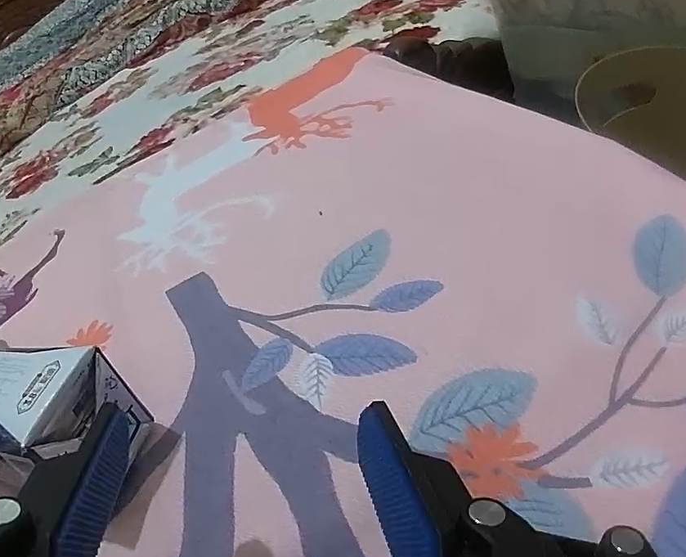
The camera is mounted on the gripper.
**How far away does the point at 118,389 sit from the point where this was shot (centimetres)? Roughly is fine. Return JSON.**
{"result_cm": 16}

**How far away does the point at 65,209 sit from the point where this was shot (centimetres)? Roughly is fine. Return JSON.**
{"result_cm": 41}

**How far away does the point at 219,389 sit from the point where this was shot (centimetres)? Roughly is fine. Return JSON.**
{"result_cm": 19}

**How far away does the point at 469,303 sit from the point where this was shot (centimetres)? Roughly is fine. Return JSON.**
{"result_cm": 18}

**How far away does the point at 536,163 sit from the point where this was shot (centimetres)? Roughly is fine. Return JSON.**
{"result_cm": 23}

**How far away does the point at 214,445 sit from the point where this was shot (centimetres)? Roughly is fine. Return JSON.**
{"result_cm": 17}

